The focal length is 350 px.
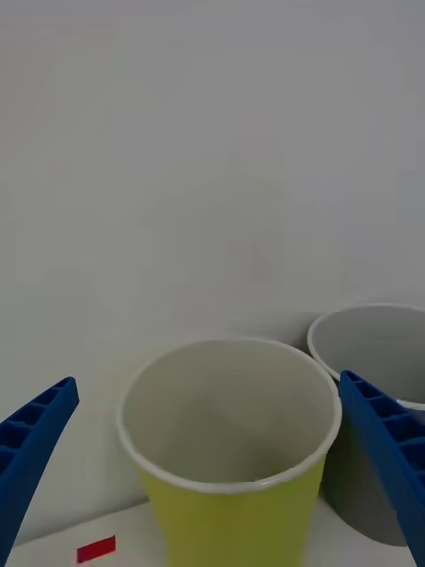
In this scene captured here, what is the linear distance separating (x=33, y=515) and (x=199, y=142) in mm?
505

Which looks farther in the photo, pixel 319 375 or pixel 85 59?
pixel 319 375

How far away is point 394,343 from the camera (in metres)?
0.474

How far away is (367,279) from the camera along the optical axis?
46.1cm

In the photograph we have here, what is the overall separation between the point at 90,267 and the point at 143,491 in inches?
13.01

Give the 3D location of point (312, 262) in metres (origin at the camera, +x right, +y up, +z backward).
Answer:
(0.124, 0.028, -0.429)

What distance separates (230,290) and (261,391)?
12.9 centimetres

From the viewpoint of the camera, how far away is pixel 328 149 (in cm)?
38.5

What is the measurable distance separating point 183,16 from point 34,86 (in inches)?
5.73

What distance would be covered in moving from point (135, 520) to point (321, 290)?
0.384 m

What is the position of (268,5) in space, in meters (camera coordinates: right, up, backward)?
(0.054, 0.261, -0.322)

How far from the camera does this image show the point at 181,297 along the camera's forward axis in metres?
0.397

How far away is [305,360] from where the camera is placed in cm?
37.9

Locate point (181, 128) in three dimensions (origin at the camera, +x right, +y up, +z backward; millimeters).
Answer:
(-29, 153, -337)

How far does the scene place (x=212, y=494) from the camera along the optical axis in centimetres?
23.7

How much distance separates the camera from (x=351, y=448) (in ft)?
1.282

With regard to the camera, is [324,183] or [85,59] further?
[324,183]

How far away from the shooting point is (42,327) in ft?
1.204

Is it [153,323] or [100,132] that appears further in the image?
[153,323]

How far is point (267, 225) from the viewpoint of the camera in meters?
0.396

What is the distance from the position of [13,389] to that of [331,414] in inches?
13.17
